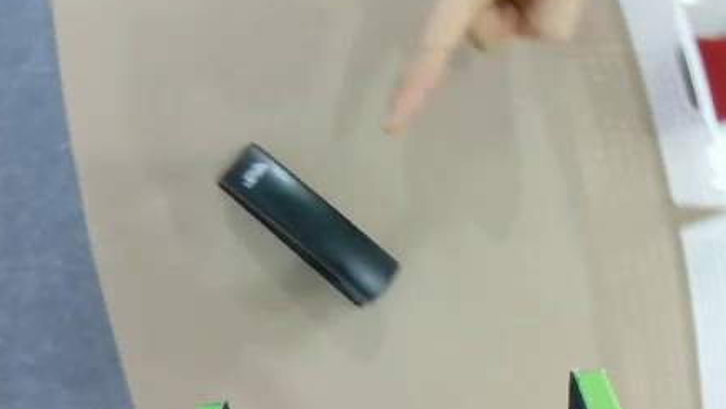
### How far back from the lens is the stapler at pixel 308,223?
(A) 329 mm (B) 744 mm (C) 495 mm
A

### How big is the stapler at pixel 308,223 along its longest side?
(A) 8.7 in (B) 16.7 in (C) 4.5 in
C

